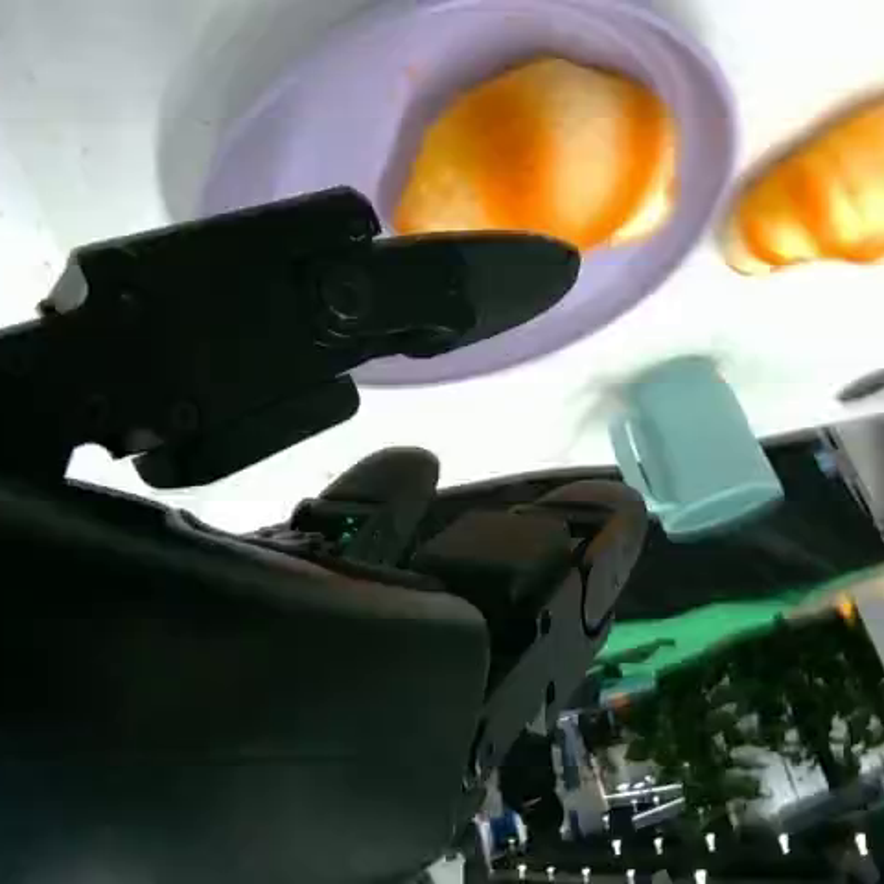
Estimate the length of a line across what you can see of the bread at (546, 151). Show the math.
Real size ≈ 8.9 cm
Edge pixels: (421, 139), (674, 165)
Apparent size = sqrt((674 - 421)^2 + (165 - 139)^2) = 254 px
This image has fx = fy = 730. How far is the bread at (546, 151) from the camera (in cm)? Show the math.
Distance = focal length * real size / apparent size = 730 * 8.9 / 254 = 25.6 cm
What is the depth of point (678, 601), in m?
0.930
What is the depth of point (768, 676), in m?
4.095
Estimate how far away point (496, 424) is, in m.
0.477
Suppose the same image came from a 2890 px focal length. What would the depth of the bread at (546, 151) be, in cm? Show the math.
Distance = focal length * real size / apparent size = 2890 * 8.9 / 254 = 101.3 cm
